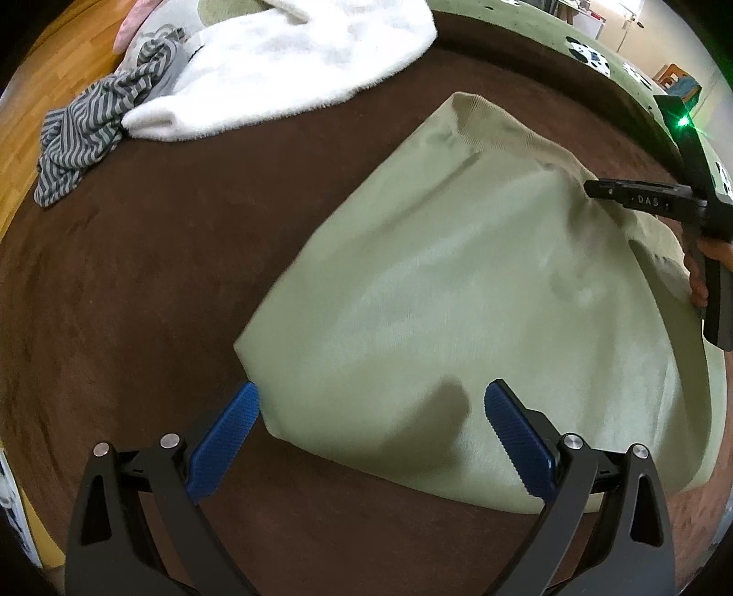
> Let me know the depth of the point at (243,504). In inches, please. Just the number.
5
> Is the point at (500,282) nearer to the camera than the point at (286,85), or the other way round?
point at (500,282)
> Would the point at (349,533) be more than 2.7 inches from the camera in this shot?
Yes.
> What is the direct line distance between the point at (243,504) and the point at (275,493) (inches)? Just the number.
1
